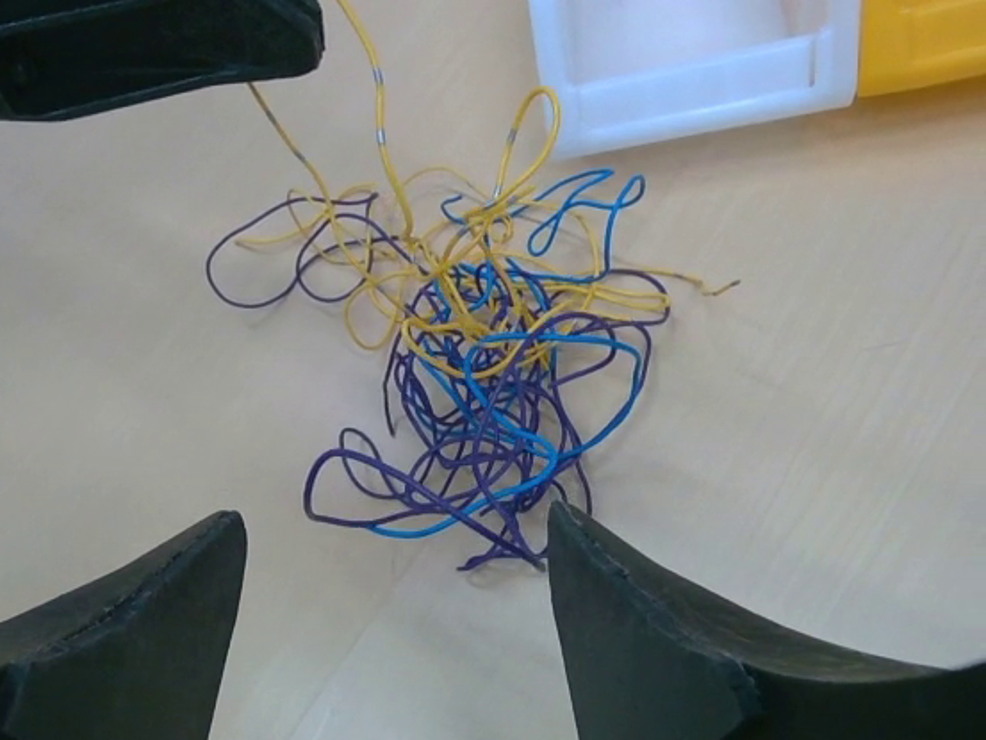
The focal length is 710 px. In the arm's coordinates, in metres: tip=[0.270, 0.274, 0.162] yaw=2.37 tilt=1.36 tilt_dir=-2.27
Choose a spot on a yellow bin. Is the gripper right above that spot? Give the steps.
Yellow bin: pixel (917, 43)
Spot straight below the gripper: (524, 642)
Error right in the image ≈ 0.175 m
Error up in the image ≈ 0.197 m
Image right, in the arm's axes = (cos(yaw), sin(yaw)) = (cos(2.37), sin(2.37)) = (-0.717, 0.697)
Image up, in the arm's axes = (-sin(yaw), cos(yaw)) = (-0.697, -0.717)
Move = error right × image right + error up × image up = 0.175 × (-0.717, 0.697) + 0.197 × (-0.697, -0.717) = (-0.263, -0.019) m
Target = tip + move = (0.270, 0.274) + (-0.263, -0.019) = (0.007, 0.255) m
Length of the move = √((-0.263)² + (-0.019)²) = 0.264 m
Lined up (within 0.02 m)? 0.264 ≥ 0.02, so no
